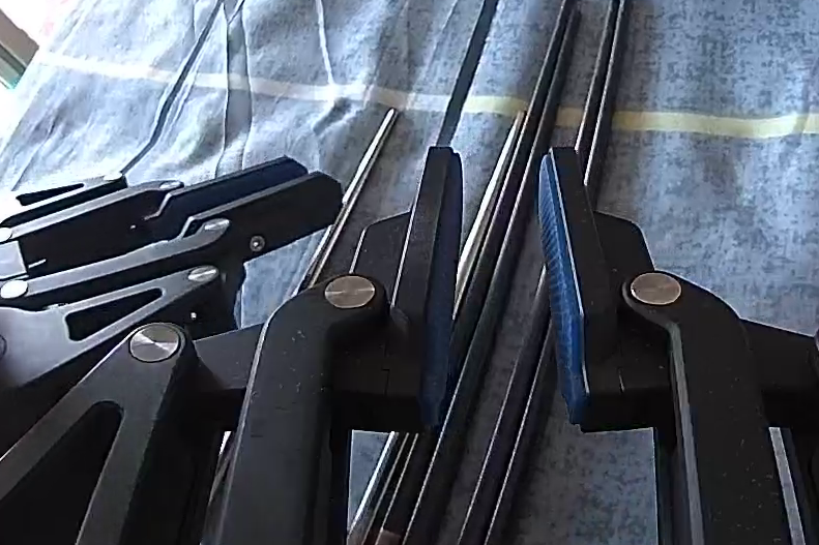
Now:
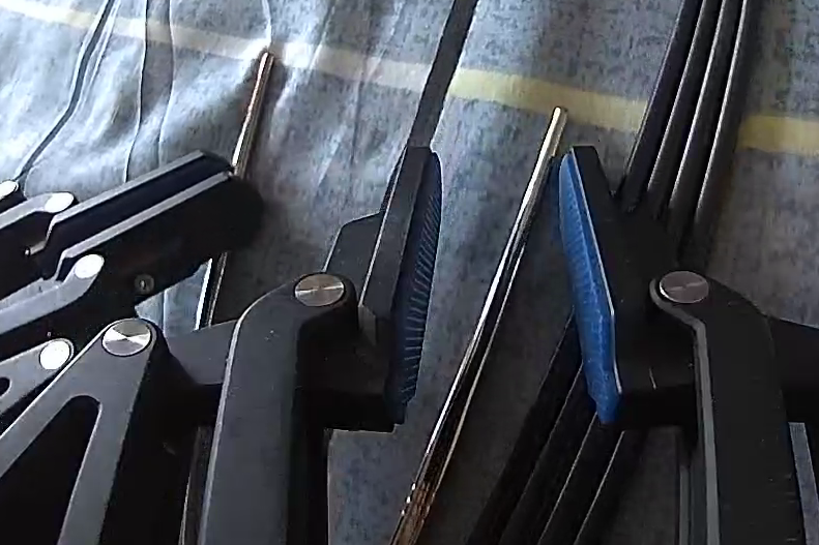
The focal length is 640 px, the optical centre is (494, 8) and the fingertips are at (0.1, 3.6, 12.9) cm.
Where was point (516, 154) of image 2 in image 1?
[506, 143]
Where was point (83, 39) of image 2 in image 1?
[164, 90]
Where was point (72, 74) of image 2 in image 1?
[154, 116]
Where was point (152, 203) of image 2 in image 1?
[261, 188]
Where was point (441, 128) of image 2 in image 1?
[458, 133]
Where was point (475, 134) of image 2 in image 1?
[480, 133]
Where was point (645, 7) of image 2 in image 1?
[588, 55]
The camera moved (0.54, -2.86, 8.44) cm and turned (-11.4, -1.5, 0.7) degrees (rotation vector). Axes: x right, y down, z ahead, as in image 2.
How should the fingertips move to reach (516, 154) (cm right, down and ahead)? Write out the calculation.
Match in image 1: (506, 143)
Lens distortion: small
Corrected for the turn = (506, 143) rotated by (11.4, 1.5, -0.7) degrees = (523, 14)
Shift in y = 14 - 154 = -140 px
Pixels from centre = 14 - 8 = 6 px
Depth = (focal length * move down - pixels from centre * move ahead) / shift = (640 * (-2.86) - 6 * 8.44) / (-140) = (-1830.4 - 50.64) / (-140) = -1881.04 / (-140) = 13.4 cm
Right of the camera = (x - centre x) * depth / focal length = (516 - 494) * 13.4 / 640 = 0.5 cm
Down from the camera = (y - centre y) * depth / focal length = (154 - 8) * 13.4 / 640 = 3.1 cm
From the fingertips = (right, down, depth) - fingertips = (0.5, 3.1, 13.4) - (0.1, 3.6, 12.9) = (0.4, -0.5, 0.5) cm
Between the fingers? maybe
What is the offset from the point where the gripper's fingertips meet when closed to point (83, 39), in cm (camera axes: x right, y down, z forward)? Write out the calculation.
Match in image 1: (164, 90)
Lens distortion: too large to triangulate
Depth ~ 22.6 cm
Right of the camera ~ -17.2 cm
Down from the camera ~ 1.3 cm
From the fingertips = (right, down, depth) - fingertips = (-17.2, 1.3, 22.6) - (0.1, 3.6, 12.9) = (-17.3, -2.3, 9.7) cm
Between the fingers? no
